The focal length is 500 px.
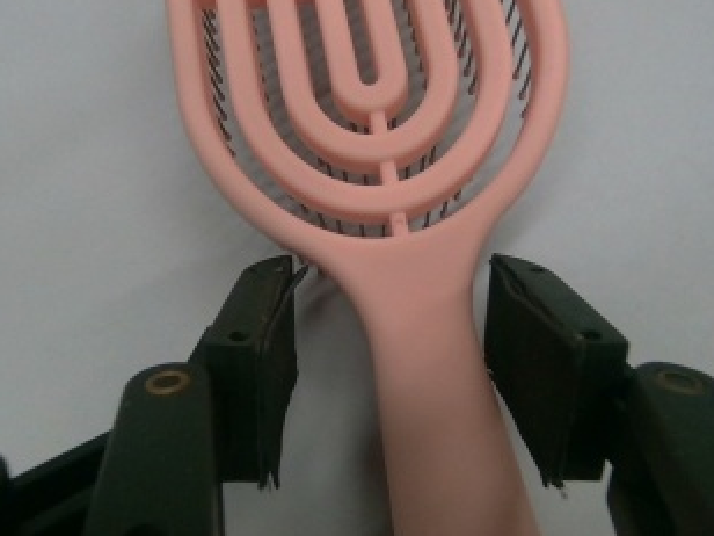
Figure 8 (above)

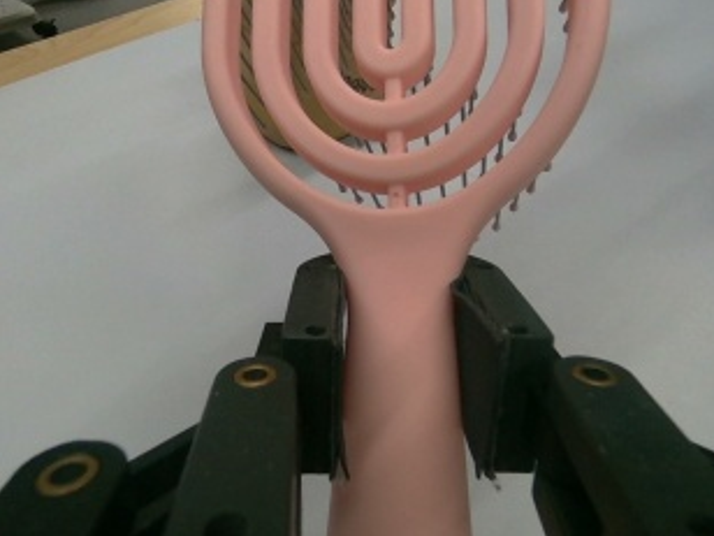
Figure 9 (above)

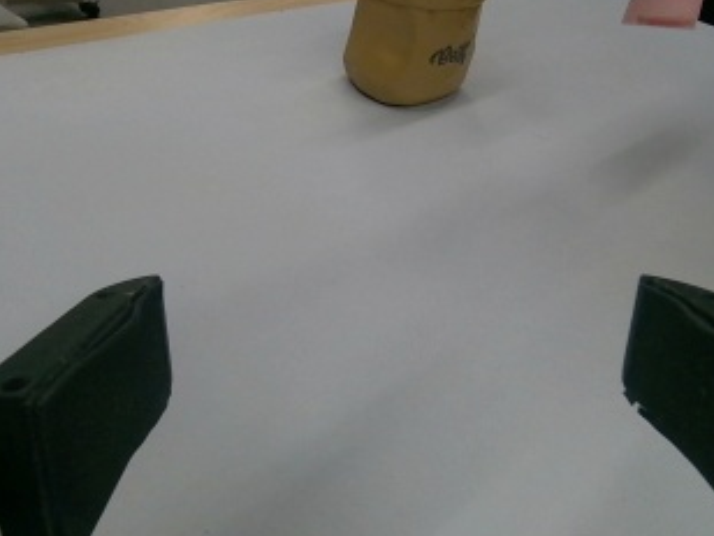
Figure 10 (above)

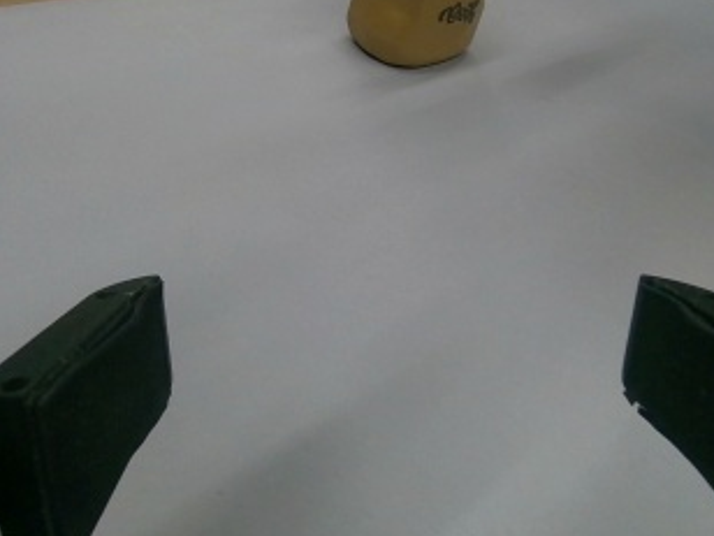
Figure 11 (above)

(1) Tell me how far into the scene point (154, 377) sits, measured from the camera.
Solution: 8.3 cm
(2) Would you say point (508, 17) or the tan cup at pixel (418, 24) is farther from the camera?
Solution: Point (508, 17)
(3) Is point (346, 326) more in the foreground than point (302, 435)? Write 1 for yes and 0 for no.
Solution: 0
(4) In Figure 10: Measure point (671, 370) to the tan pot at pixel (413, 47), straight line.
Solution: 25.7 cm
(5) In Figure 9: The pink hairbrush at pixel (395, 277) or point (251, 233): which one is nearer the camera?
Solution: The pink hairbrush at pixel (395, 277)
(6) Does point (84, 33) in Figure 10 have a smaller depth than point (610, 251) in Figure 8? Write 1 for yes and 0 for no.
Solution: 0
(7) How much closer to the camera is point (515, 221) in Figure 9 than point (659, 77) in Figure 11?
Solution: 12.0 cm
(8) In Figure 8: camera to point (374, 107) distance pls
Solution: 9.6 cm
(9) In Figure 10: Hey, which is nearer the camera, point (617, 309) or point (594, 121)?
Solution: Point (617, 309)
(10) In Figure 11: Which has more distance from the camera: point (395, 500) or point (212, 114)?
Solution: Point (212, 114)
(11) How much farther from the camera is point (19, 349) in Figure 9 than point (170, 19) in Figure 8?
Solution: 9.5 cm
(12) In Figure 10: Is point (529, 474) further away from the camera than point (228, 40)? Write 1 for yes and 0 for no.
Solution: 0
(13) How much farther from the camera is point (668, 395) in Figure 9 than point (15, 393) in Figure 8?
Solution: 7.2 cm
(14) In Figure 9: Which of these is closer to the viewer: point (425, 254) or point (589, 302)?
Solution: Point (425, 254)
